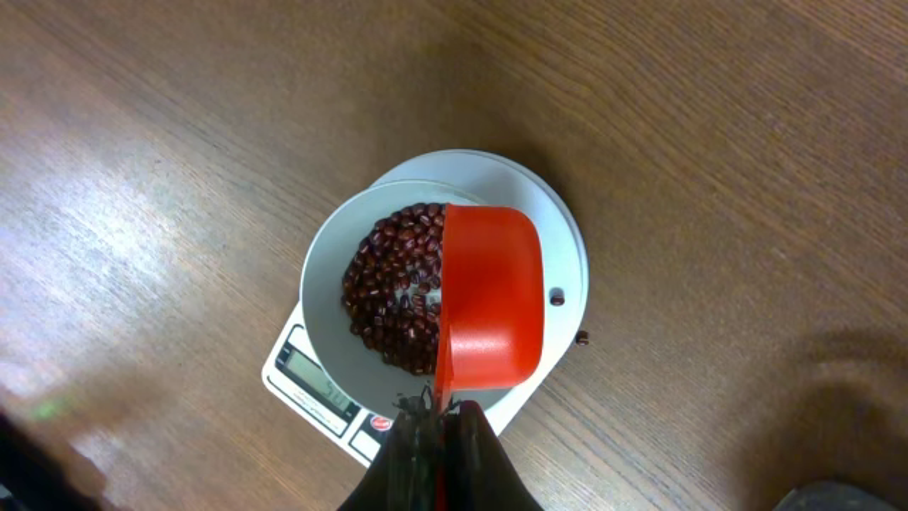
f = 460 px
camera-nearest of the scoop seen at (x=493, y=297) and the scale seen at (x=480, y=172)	The scoop.
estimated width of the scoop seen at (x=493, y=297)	3 cm.
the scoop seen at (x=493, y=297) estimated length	5 cm.
